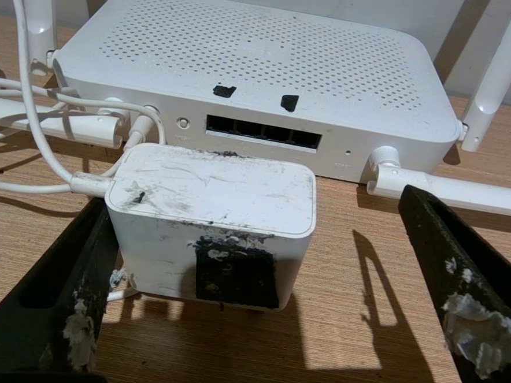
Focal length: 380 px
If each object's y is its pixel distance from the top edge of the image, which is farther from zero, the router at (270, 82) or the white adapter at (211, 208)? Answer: The white adapter
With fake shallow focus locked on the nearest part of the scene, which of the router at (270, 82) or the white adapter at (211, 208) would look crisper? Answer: The white adapter
